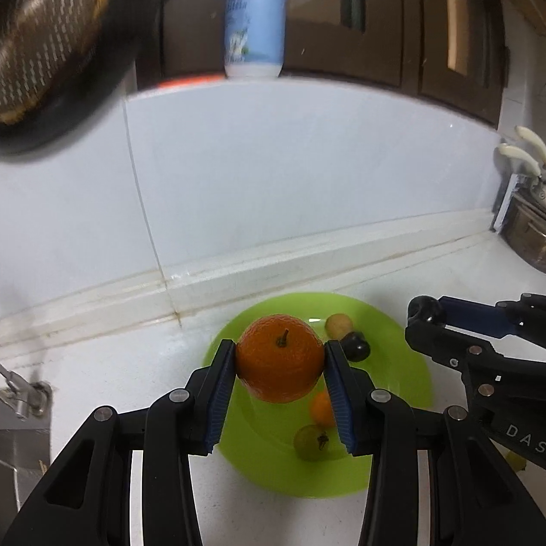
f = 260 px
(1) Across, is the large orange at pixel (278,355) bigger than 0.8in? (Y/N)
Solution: Y
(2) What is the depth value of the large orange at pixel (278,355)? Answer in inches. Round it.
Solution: 4in
